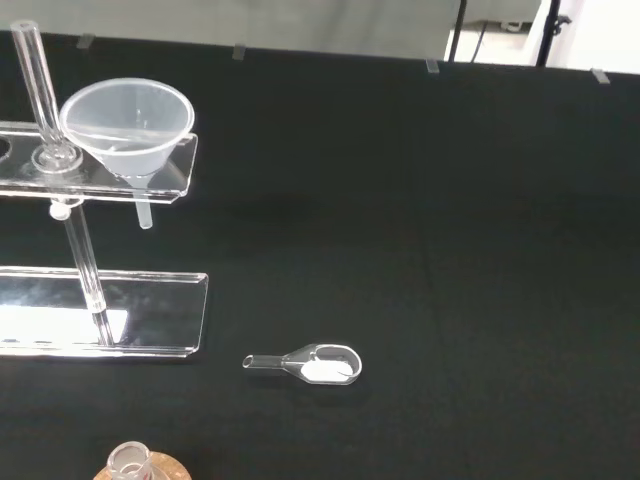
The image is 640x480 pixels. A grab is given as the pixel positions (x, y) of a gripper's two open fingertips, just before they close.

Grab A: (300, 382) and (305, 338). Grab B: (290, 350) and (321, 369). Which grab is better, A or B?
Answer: A

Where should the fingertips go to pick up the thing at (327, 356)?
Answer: [[275, 358], [365, 363]]

